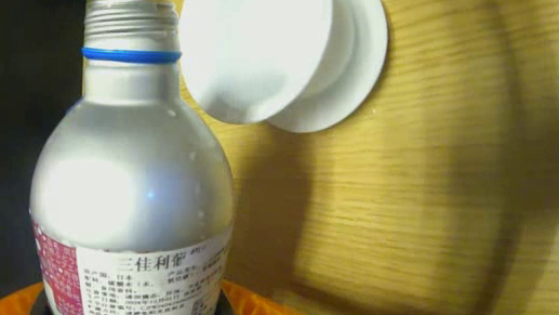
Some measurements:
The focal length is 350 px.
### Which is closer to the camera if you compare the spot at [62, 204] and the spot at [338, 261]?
the spot at [62, 204]

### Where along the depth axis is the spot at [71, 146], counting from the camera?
2.8 inches

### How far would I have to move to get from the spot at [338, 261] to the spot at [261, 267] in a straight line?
2.1 inches

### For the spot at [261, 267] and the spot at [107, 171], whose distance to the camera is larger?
the spot at [261, 267]

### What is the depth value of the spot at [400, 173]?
5.7 inches

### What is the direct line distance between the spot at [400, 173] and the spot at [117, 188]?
4.6 inches

